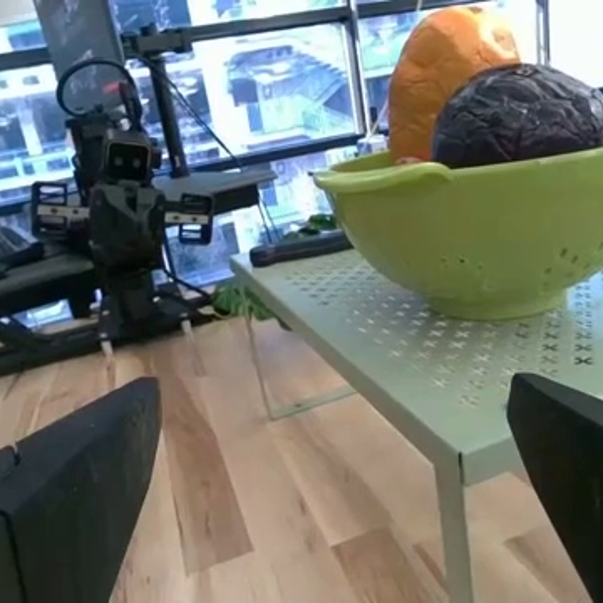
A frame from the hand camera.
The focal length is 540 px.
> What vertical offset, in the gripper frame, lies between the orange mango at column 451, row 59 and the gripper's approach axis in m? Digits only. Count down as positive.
-0.072
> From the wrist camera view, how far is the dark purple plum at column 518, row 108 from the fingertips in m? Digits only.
0.123
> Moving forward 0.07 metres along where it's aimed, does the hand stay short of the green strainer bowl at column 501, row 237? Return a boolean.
true
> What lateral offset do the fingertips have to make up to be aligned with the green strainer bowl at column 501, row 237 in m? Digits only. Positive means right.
0.062
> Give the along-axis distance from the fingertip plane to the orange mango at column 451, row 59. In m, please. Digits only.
0.157
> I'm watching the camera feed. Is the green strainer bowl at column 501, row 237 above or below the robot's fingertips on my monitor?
above
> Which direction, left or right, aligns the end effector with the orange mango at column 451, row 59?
right
